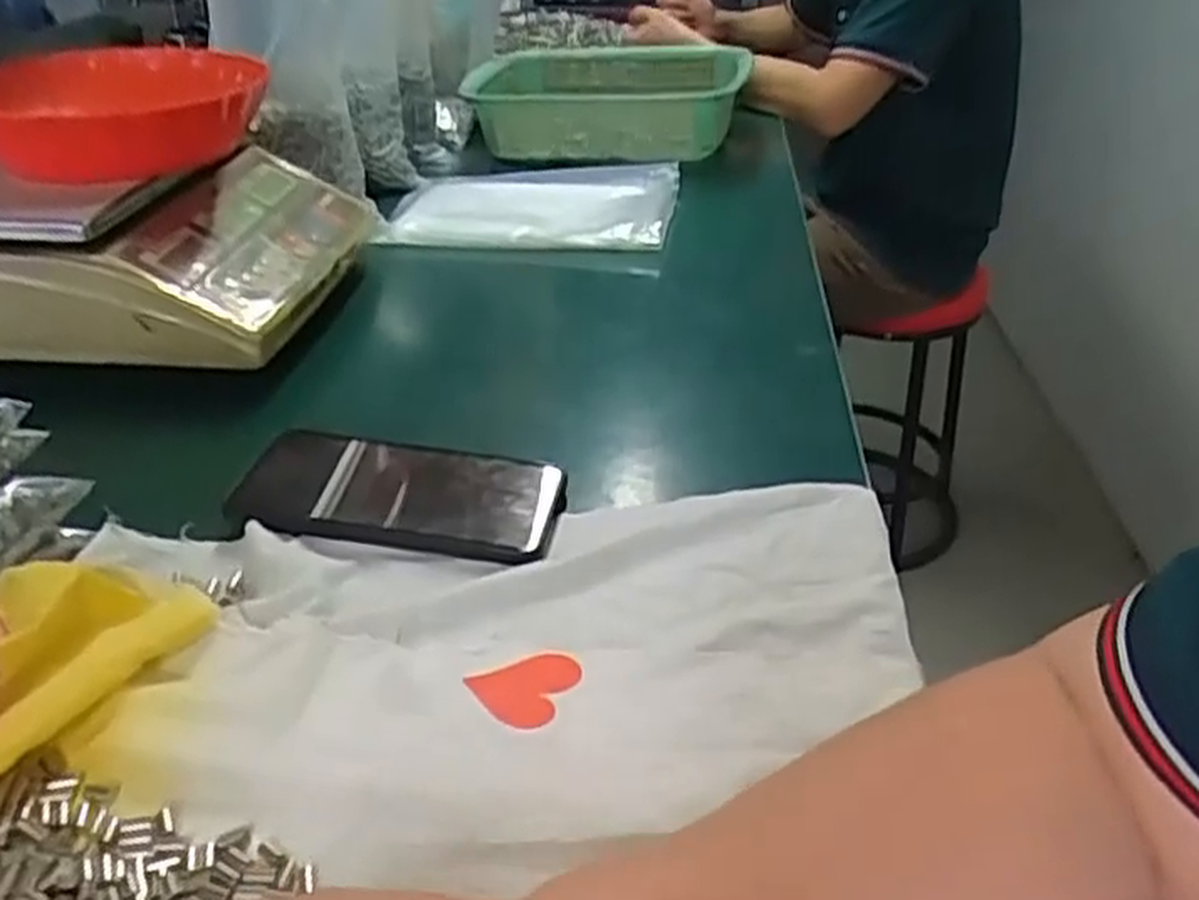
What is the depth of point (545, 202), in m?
0.899
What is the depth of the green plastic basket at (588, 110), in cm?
106.5
